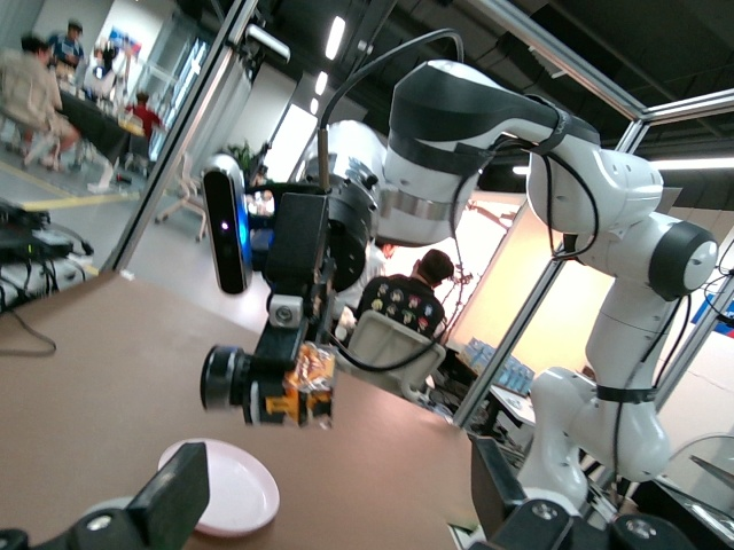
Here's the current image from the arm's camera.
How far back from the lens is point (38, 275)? I'd say 96.6 centimeters.
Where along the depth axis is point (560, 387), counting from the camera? Close to 79.4 centimeters.
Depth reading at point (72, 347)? Around 79.4 centimeters.
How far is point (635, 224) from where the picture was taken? The camera is 58.0 centimeters from point (635, 224).
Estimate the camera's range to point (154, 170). 111.0 centimeters.
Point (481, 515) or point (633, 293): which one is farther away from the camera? I'd go with point (633, 293).
